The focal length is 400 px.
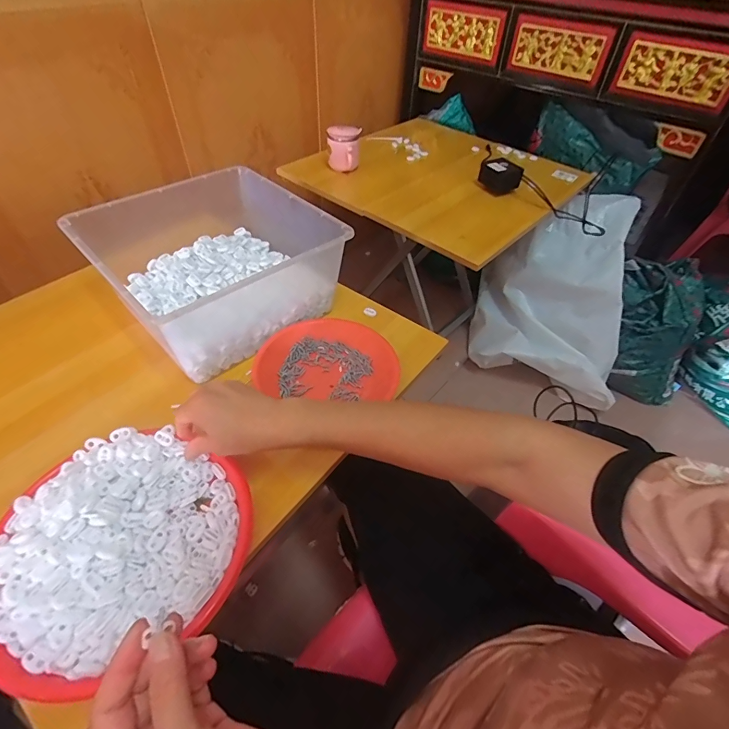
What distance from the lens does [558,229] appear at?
1071 mm

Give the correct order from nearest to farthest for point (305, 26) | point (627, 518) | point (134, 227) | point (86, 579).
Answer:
1. point (627, 518)
2. point (86, 579)
3. point (134, 227)
4. point (305, 26)

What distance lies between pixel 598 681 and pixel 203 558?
1.116ft

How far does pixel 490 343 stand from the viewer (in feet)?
3.973

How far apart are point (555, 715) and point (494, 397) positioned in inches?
39.53

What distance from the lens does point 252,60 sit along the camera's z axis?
0.976 metres

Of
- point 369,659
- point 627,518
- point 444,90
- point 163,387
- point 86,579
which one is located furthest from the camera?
point 444,90

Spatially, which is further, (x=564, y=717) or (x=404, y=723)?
(x=404, y=723)

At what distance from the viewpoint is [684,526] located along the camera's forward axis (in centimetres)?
23.6

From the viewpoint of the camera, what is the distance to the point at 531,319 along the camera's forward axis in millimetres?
1128

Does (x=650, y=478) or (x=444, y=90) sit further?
(x=444, y=90)

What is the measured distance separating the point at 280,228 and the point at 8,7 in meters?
0.505

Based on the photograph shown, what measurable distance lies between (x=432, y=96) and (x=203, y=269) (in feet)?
3.275

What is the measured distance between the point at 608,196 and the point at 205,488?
43.60 inches

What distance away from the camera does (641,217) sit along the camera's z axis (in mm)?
1493

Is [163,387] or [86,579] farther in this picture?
[163,387]

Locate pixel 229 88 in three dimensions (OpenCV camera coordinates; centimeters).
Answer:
(-32.7, -66.7, 97.6)

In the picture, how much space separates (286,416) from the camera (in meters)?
0.366

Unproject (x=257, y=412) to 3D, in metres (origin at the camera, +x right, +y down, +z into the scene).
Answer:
(-0.098, 0.044, 0.370)

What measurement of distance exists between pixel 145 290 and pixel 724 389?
1.321 meters

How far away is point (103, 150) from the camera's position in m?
0.801

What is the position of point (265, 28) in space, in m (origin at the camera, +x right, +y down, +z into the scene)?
(-0.234, -0.791, 0.951)

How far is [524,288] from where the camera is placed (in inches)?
44.40
